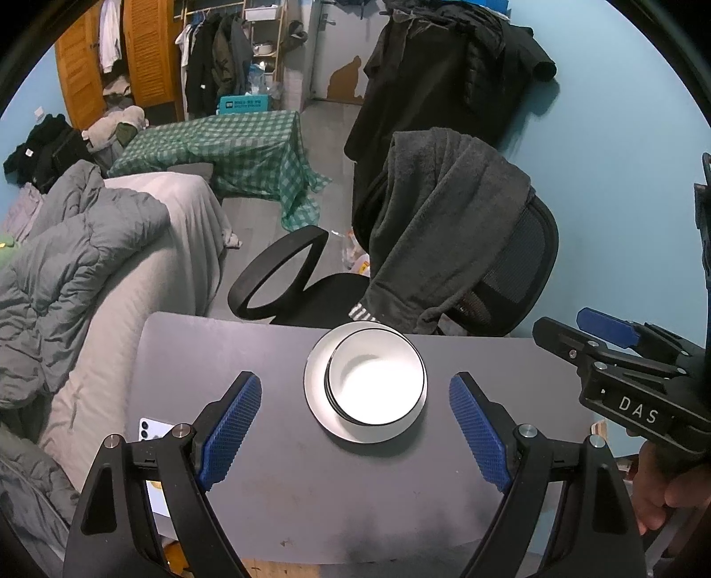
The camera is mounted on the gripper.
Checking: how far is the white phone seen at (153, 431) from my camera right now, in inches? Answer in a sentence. Measured from the camera, the white phone seen at (153, 431) is 10.6 inches away.
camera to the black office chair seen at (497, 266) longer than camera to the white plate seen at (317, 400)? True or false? True
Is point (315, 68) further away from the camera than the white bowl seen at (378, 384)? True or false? True
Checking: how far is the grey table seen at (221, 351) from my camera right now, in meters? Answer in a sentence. The grey table seen at (221, 351) sits 0.354 meters from the camera.
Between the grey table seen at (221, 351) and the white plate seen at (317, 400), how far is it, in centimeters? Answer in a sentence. The Euclidean distance from the white plate seen at (317, 400) to the grey table seen at (221, 351) measures 16.0 centimeters.
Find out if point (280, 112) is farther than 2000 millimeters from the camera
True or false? False
